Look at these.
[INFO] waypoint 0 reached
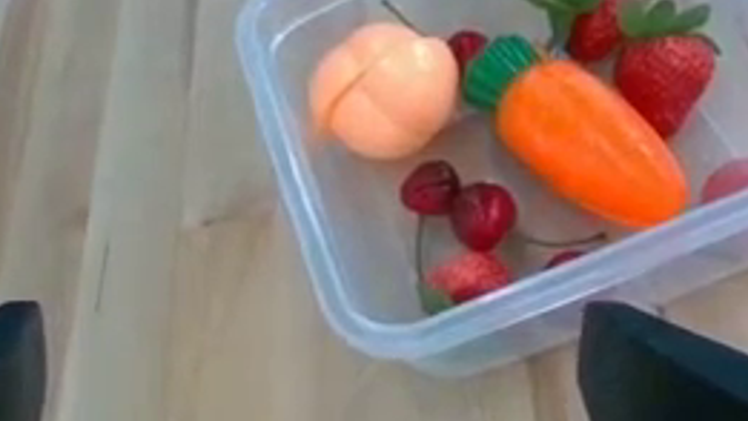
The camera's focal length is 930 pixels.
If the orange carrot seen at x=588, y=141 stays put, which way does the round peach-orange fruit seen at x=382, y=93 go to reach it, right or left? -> right
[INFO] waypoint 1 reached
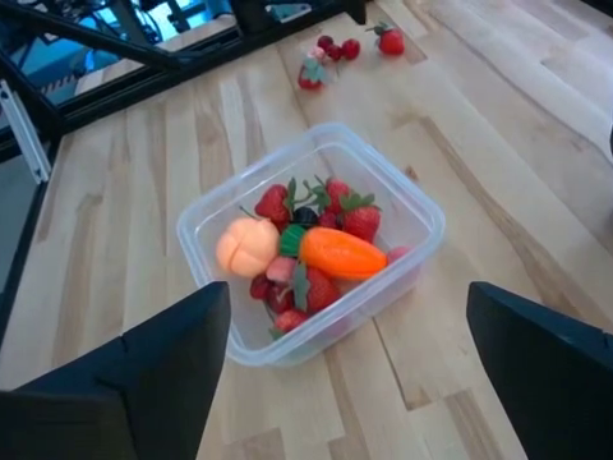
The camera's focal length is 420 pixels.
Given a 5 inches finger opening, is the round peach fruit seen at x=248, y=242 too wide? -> no
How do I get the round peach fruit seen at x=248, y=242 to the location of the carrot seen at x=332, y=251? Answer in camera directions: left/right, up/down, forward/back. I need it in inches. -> 2.7 inches to the right, 0.2 inches down, 0.8 inches back
